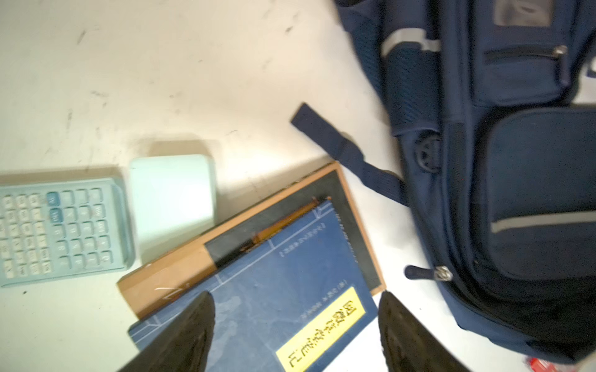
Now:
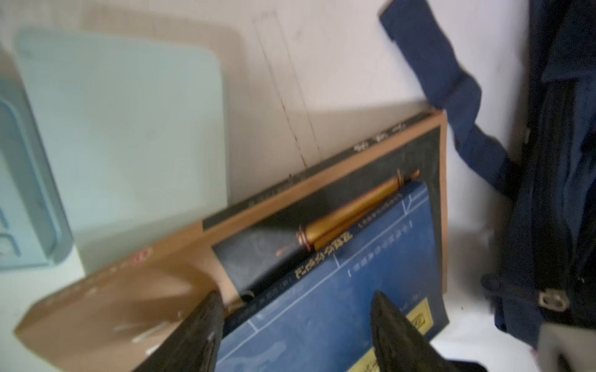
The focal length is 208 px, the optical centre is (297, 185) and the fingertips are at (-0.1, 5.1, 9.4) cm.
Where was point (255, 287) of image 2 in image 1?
[223, 261]
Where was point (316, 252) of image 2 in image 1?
[260, 240]
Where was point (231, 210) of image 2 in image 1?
[215, 226]
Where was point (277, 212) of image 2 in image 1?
[239, 224]
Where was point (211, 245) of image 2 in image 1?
[203, 243]
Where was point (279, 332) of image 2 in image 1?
[235, 288]
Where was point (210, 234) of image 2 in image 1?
[203, 238]
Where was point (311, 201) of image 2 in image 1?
[259, 217]
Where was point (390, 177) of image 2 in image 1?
[309, 202]
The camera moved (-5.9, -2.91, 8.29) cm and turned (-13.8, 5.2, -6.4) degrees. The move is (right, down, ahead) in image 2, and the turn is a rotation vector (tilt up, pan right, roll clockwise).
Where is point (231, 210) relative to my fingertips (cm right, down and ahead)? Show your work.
In image 1: (215, 226)
Lens distortion: small, but non-square pixels can throw off triangulation
Depth by eye ≈ 9.7 cm
Right of the camera = (x - centre x) * depth / focal length = (231 - 297) * 9.7 / 208 = -3.1 cm
Down from the camera = (y - centre y) * depth / focal length = (210 - 185) * 9.7 / 208 = 1.2 cm
From the fingertips = (right, down, depth) - fingertips = (-3.1, 1.2, 9.7) - (-0.1, 5.1, 9.4) = (-3.0, -3.9, 0.3) cm
Would the fingertips close on that exact spot? no
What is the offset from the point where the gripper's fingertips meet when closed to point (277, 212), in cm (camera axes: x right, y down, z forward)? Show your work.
In image 1: (239, 224)
Lens distortion: small
With the camera's turn undone = (239, 224) rotated by (13.8, -5.2, 6.4) degrees = (218, 166)
Parallax in x = 218 - 277 = -59 px
Pixels from centre = 218 - 297 = -79 px
Depth = (focal length * move right - pixels from centre * move ahead) / parallax = (208 * (-5.9) - (-79) * 8.29) / (-59) = (-1227.2 - (-654.91)) / (-59) = -572.29 / (-59) = 9.7 cm
Right of the camera = (x - centre x) * depth / focal length = (277 - 297) * 9.7 / 208 = -0.9 cm
Down from the camera = (y - centre y) * depth / focal length = (212 - 185) * 9.7 / 208 = 1.3 cm
From the fingertips = (right, down, depth) - fingertips = (-0.9, 1.3, 9.7) - (-0.1, 5.1, 9.4) = (-0.8, -3.8, 0.3) cm
Would the fingertips close on that exact spot? no
